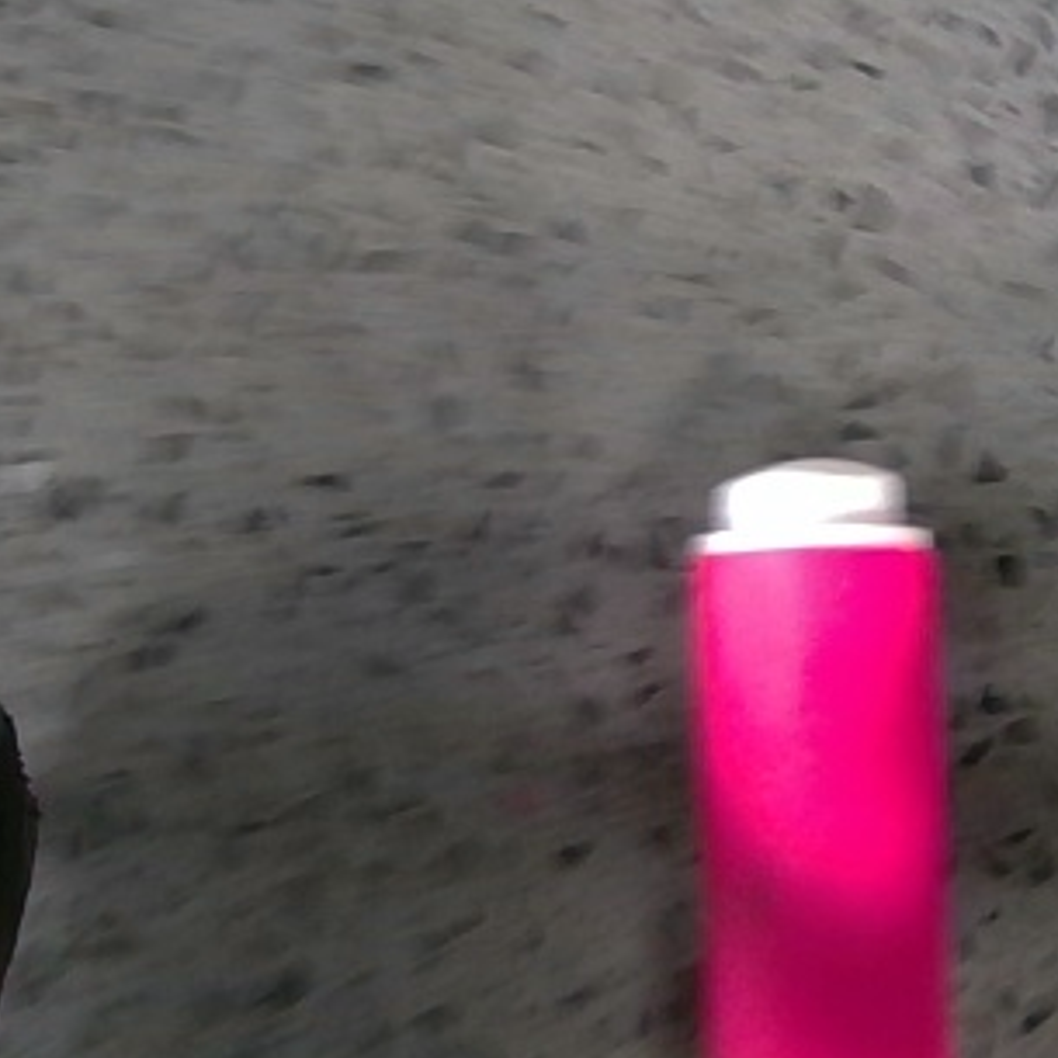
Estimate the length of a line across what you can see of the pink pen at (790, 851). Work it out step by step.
Real span ≈ 1.6 cm
Opposite edges: (700, 854), (947, 847)
Span in pixels = √((947 - 700)² + (854 - 847)²) = 247 px
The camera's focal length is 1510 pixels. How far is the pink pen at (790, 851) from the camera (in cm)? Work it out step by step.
Depth = focal length × real span / span in pixels = 1510 × 1.6 / 247 = 9.8 cm
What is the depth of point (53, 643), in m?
0.111
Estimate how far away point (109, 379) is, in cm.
11.4
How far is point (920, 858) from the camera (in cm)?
9.5
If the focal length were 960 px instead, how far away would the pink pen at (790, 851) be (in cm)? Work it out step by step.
Depth = focal length × real span / span in pixels = 960 × 1.6 / 247 = 6.2 cm
